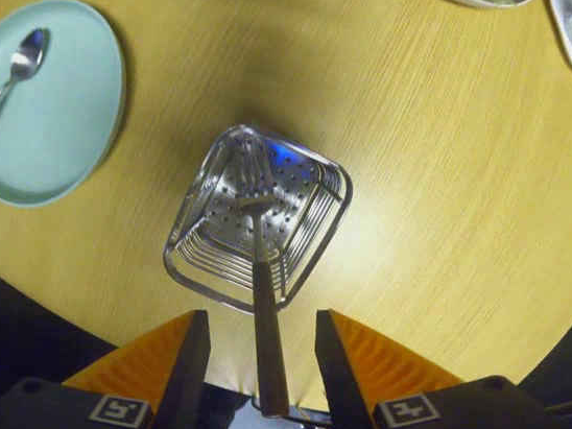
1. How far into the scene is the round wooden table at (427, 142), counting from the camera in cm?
25.4 centimeters
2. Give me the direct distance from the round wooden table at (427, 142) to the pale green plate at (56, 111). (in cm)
32.4 centimeters
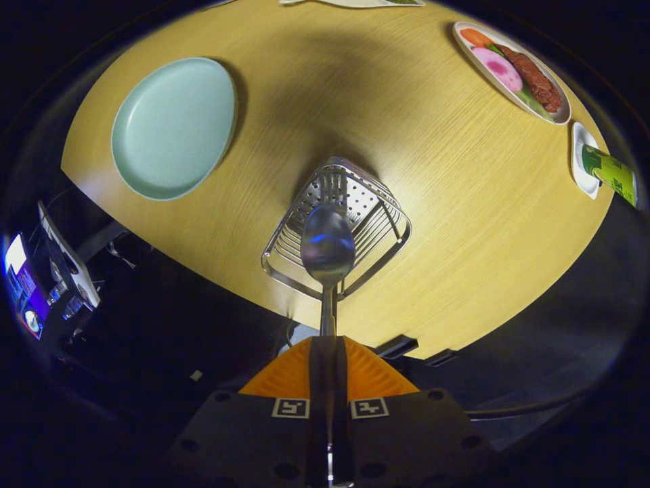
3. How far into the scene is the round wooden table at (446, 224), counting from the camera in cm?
22.7 centimeters
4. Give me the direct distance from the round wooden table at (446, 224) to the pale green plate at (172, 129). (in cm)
35.7 centimeters
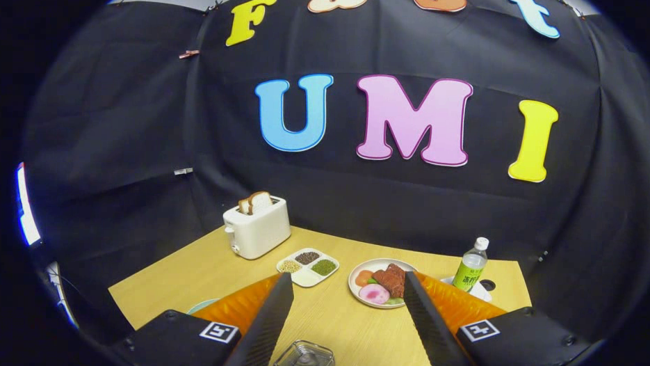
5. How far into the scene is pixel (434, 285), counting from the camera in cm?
11.1 centimeters
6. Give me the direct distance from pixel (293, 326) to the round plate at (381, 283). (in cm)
25.1 centimeters
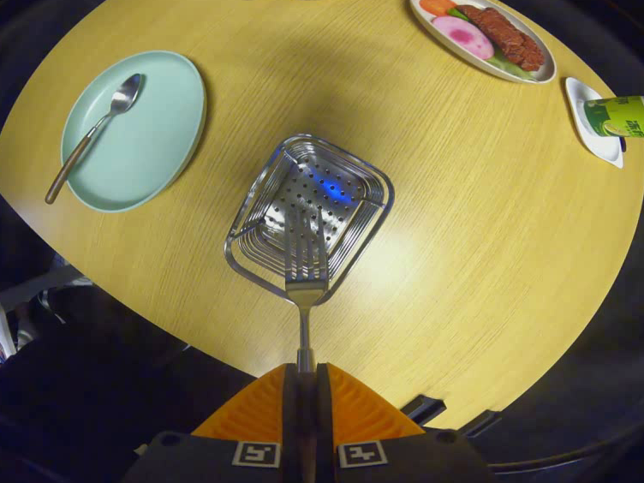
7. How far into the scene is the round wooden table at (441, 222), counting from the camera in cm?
24.9 centimeters
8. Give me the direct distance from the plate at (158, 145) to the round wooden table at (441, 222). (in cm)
29.9 centimeters
